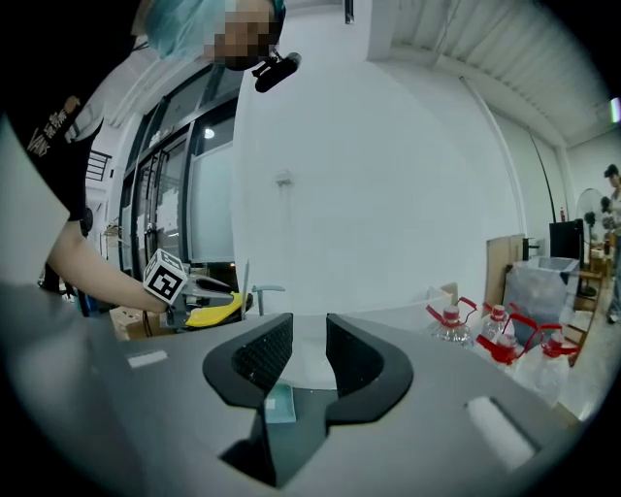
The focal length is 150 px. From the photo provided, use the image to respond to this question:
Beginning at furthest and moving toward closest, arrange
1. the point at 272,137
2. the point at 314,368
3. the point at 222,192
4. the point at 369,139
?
1. the point at 222,192
2. the point at 272,137
3. the point at 369,139
4. the point at 314,368

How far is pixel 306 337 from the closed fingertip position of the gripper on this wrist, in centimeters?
64.3

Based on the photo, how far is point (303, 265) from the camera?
797 millimetres

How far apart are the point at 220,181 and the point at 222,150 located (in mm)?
343

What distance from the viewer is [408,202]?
708mm

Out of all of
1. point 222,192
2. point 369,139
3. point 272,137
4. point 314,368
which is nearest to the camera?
point 314,368

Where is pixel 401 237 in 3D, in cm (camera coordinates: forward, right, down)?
(71.7, 48.3, -3.0)

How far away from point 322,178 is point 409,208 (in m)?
0.513

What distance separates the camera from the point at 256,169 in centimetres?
83.9

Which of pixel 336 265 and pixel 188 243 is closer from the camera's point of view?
pixel 336 265

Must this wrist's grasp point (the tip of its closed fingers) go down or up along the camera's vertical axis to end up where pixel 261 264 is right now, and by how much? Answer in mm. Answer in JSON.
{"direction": "down", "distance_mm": 74}

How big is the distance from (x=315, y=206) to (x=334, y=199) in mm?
106

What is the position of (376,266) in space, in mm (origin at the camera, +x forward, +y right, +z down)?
(737, 349, 125)

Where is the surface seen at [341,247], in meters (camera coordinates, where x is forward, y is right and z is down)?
(0.766, 0.157, 0.022)

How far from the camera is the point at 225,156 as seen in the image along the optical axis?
1189 mm

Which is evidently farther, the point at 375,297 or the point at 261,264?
the point at 261,264

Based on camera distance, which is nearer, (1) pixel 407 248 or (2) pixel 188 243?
(1) pixel 407 248

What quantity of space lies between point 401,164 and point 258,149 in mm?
885

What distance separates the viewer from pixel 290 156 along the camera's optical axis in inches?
31.65

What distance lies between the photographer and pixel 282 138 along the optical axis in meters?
0.810

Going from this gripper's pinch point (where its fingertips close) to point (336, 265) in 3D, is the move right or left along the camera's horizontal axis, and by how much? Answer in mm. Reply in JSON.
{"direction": "right", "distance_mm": 140}

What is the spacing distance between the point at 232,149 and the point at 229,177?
383 millimetres

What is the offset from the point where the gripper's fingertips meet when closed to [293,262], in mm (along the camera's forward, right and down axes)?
(699, -92, 56)

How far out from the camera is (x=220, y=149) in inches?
47.39

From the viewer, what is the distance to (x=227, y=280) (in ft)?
4.396

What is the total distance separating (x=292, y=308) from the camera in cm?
80.3

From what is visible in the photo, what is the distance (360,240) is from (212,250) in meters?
1.298
